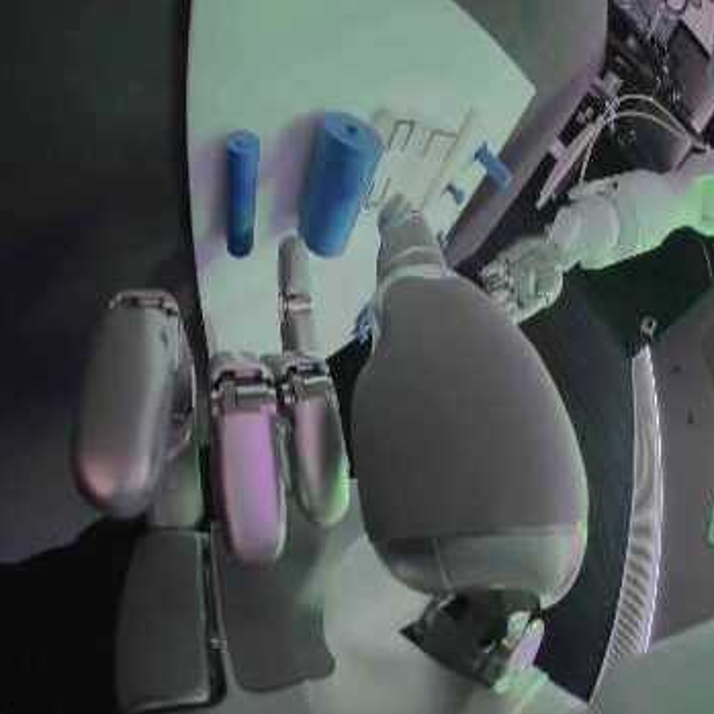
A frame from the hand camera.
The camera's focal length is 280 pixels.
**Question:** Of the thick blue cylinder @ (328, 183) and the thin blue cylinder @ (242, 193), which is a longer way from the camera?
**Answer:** the thick blue cylinder

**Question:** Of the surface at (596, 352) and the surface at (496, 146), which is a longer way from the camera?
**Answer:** the surface at (596, 352)

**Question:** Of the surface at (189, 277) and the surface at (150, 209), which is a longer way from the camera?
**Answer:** the surface at (189, 277)

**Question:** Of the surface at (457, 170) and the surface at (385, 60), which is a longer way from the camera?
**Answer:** the surface at (457, 170)

